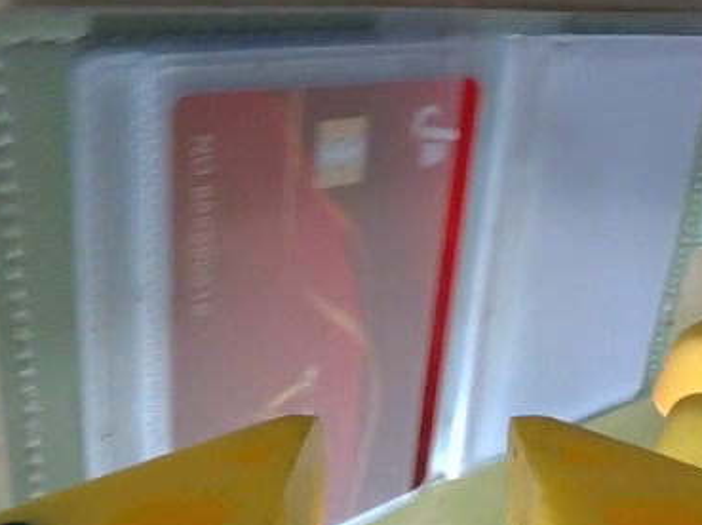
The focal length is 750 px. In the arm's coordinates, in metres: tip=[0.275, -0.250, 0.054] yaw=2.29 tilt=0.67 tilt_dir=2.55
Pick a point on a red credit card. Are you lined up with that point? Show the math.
Red credit card: at (311, 288)
Where the gripper would land, going straight down: (298, 306)
Error right in the picture ≈ 0.002 m
Error up in the picture ≈ 0.002 m
Picture right, in the arm's axes = (cos(yaw), sin(yaw)) = (cos(2.29), sin(2.29)) = (-0.659, 0.752)
Picture up, in the arm's axes = (-sin(yaw), cos(yaw)) = (-0.752, -0.659)
Move = error right × picture right + error up × picture up = 0.002 × (-0.659, 0.752) + 0.002 × (-0.752, -0.659) = (-0.003, 0.000) m
New position = tip + move = (0.275, -0.250) + (-0.003, 0.000) = (0.272, -0.250) m
Length of the move = √((-0.003)² + 0.000²) = 0.003 m
Lined up (within 0.02 m)? 0.003 < 0.02, so yes
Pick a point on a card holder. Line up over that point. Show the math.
Card holder: at (25, 250)
Where the gripper would land, going straight down: (298, 306)
Error right in the picture ≈ -0.037 m
Error up in the picture ≈ 0.019 m
Picture right, in the arm's axes = (cos(yaw), sin(yaw)) = (cos(2.29), sin(2.29)) = (-0.659, 0.752)
Picture up, in the arm's axes = (-sin(yaw), cos(yaw)) = (-0.752, -0.659)
Move = error right × picture right + error up × picture up = -0.037 × (-0.659, 0.752) + 0.019 × (-0.752, -0.659) = (0.010, -0.040) m
New position = tip + move = (0.275, -0.250) + (0.010, -0.040) = (0.285, -0.290) m
Length of the move = √(0.010² + (-0.040)²) = 0.041 m
Lined up already (within 0.02 m)? 0.041 ≥ 0.02, so no
